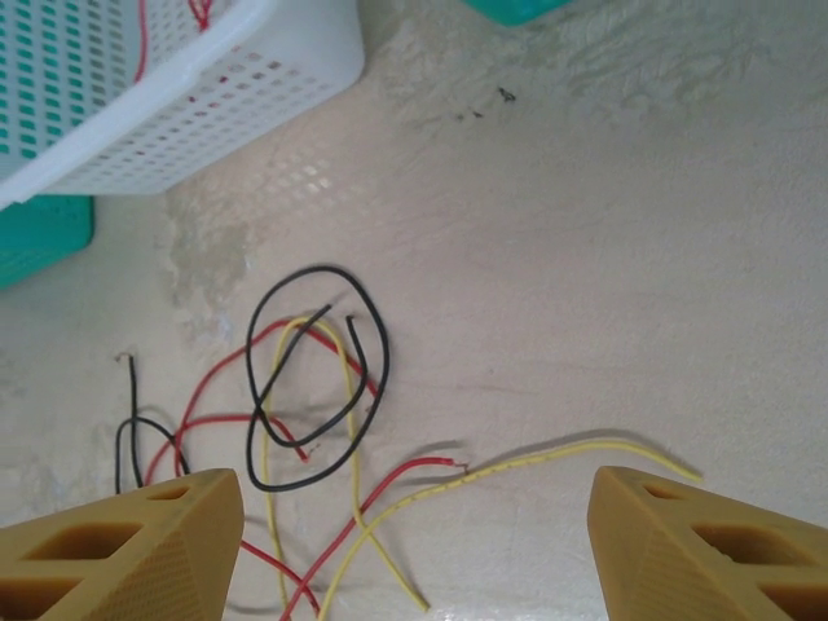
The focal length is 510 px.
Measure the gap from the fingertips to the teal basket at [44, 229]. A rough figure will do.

Approximately 39 centimetres

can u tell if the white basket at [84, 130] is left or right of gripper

Left

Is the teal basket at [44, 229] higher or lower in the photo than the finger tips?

Higher

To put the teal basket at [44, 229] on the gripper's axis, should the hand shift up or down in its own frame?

Down

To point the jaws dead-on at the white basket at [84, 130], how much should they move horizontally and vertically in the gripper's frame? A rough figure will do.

15 centimetres to the left, 4 centimetres up

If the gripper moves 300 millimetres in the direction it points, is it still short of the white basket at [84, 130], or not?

No

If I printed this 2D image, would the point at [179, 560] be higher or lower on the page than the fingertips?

Lower

